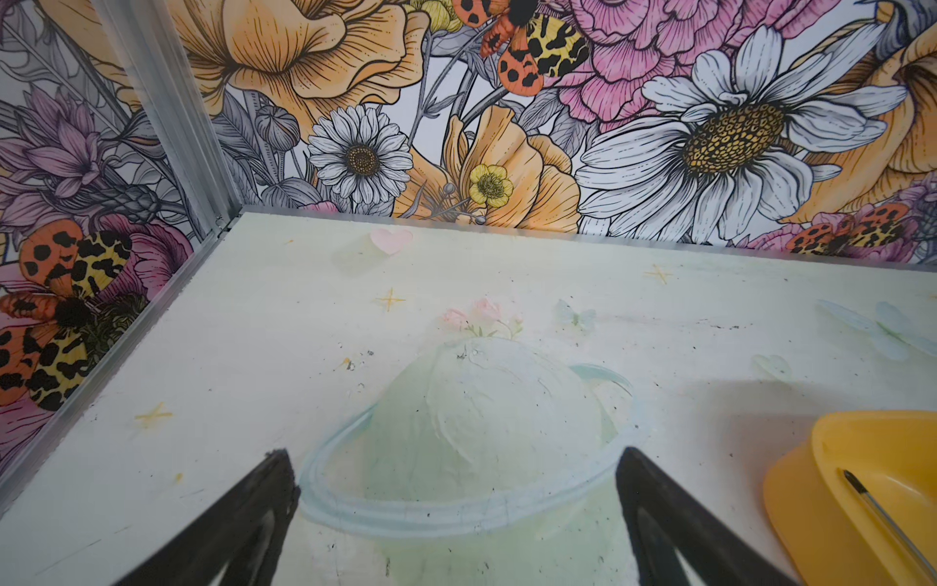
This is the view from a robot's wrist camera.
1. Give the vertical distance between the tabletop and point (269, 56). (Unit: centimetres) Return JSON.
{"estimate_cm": 15.3}
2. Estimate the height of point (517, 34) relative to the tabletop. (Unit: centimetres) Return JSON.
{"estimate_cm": 19.4}
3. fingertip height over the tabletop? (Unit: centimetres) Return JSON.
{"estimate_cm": 14.4}
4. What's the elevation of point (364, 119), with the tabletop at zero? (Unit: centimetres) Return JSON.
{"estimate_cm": 10.3}
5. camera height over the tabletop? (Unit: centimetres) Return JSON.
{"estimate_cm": 24.6}
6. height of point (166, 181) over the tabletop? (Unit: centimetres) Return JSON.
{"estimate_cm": 4.7}
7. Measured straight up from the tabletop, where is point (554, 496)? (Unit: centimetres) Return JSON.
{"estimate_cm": 0.0}
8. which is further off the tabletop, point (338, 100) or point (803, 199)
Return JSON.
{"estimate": "point (338, 100)"}
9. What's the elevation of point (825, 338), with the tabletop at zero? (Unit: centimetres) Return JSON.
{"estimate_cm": 0.0}
